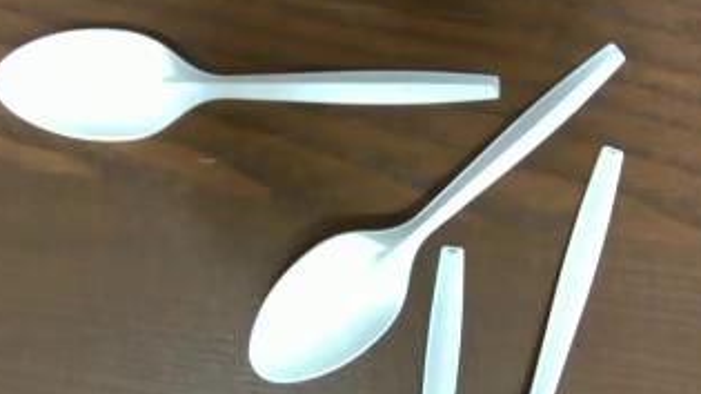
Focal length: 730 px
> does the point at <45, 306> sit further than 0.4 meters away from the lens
No.
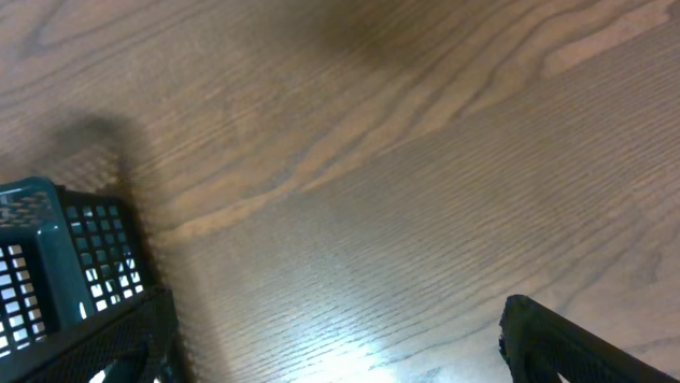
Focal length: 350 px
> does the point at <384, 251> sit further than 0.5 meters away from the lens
No.
